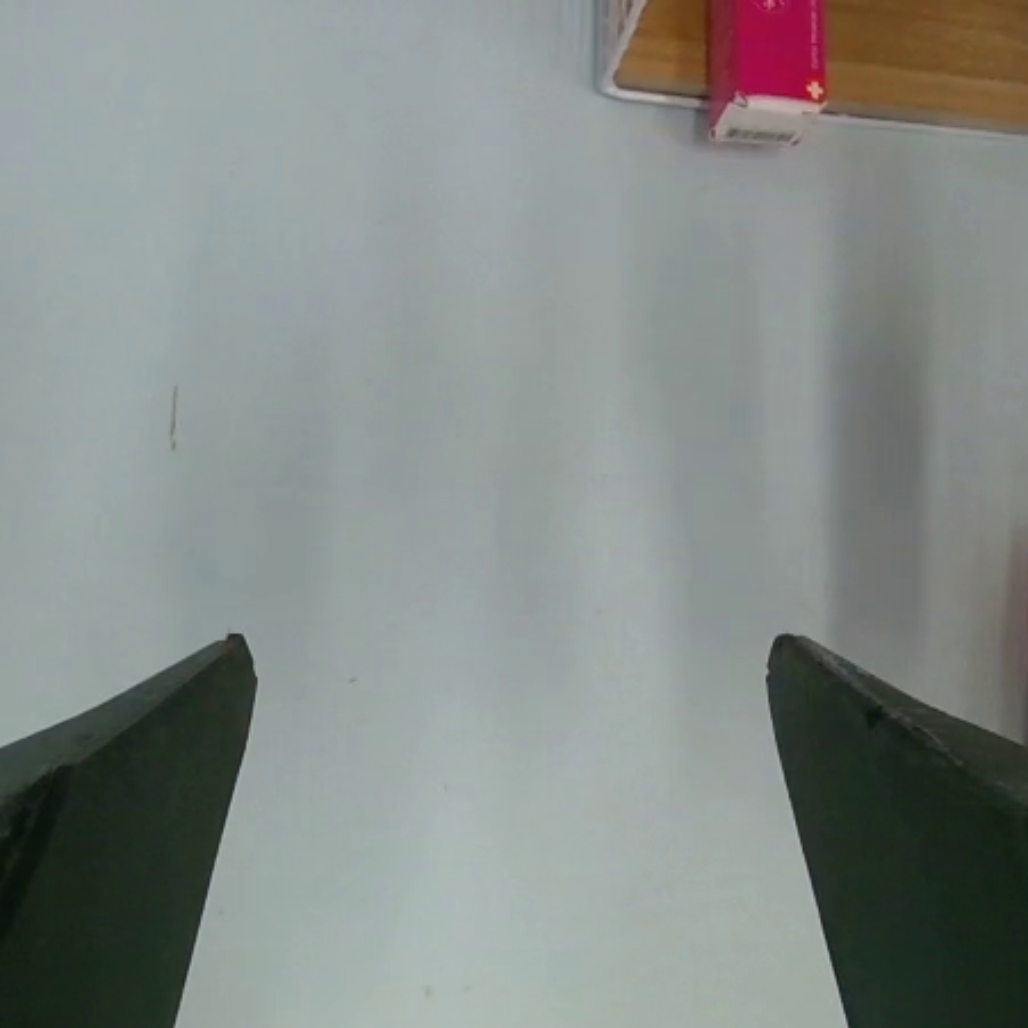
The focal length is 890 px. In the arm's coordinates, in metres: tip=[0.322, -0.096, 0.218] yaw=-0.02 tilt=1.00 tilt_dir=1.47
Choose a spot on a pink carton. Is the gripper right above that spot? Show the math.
Pink carton: pixel (767, 44)
Where the gripper would land: (444, 654)
Error right in the image ≈ 0.119 m
Error up in the image ≈ 0.232 m
Image right, in the arm's axes = (cos(yaw), sin(yaw)) = (cos(-0.02), sin(-0.02)) = (1.000, -0.020)
Image up, in the arm's axes = (-sin(yaw), cos(yaw)) = (0.020, 1.000)
Move = error right * image right + error up * image up = 0.119 * (1.000, -0.020) + 0.232 * (0.020, 1.000) = (0.124, 0.230) m
New position = tip + move = (0.322, -0.096) + (0.124, 0.230) = (0.446, 0.134) m
Length of the move = sqrt(0.124^2 + 0.230^2) = 0.261 m
Lined up (within 0.02 m)? 0.261 >= 0.02, so no
